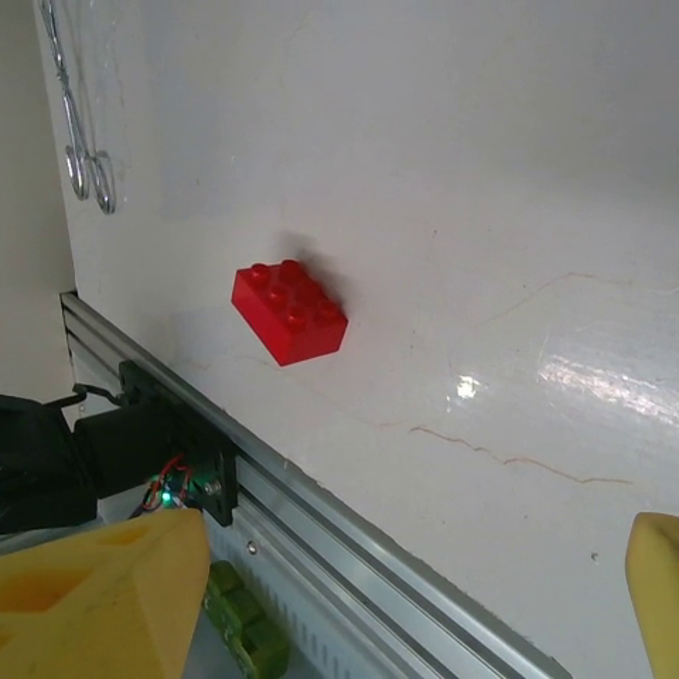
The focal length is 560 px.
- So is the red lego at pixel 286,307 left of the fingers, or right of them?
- Left
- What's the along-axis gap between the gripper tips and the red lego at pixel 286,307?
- 156 mm
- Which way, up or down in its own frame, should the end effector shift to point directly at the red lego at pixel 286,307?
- Down
